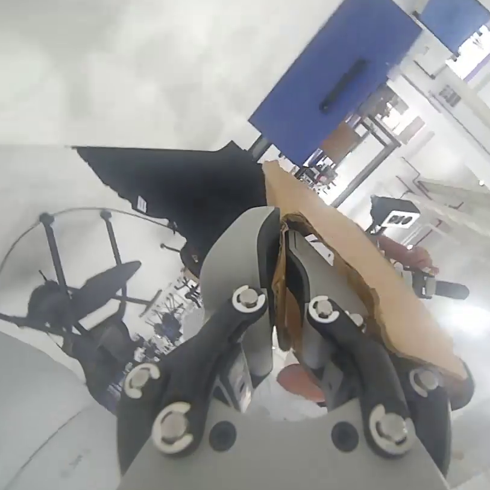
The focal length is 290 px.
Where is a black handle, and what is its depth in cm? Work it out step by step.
Position in the image: (359, 65)
Endpoints: (320, 110), (364, 59)
Span in the image = √((364 - 320)² + (110 - 59)²) = 67 px
Actual span ≈ 14.1 cm
Depth = focal length × actual span / span in the image = 290 × 14.1 / 67 = 61.0 cm
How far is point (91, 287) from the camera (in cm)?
150.7
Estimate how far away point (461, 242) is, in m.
6.71
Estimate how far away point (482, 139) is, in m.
5.34
